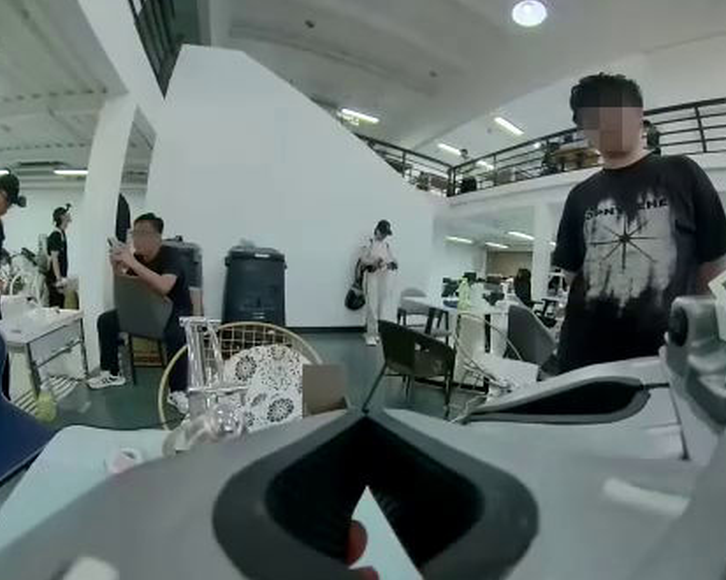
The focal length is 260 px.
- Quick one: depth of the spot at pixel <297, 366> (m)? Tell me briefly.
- Maybe 0.92 metres.
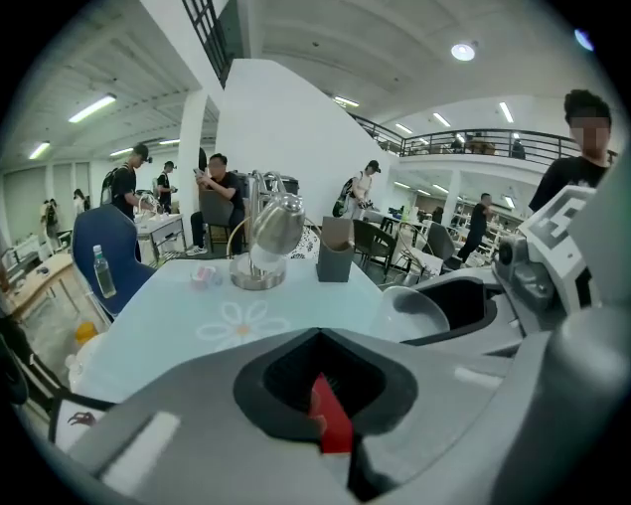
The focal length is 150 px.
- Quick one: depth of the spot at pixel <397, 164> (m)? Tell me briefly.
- Maybe 4.16 metres.
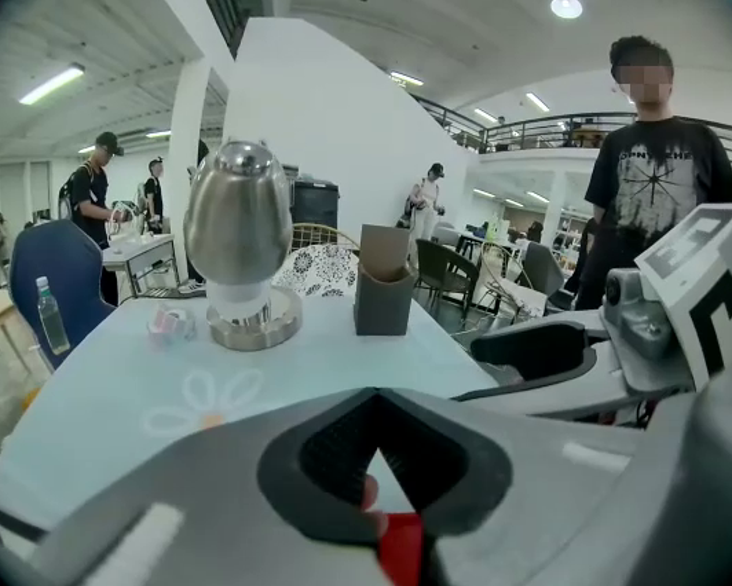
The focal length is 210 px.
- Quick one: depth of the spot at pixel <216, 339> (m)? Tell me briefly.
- Maybe 0.25 metres.
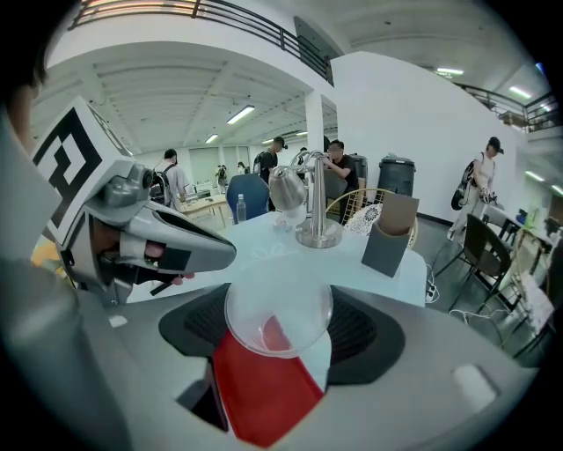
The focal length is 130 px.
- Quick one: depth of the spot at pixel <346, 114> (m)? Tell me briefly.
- Maybe 2.18 metres.
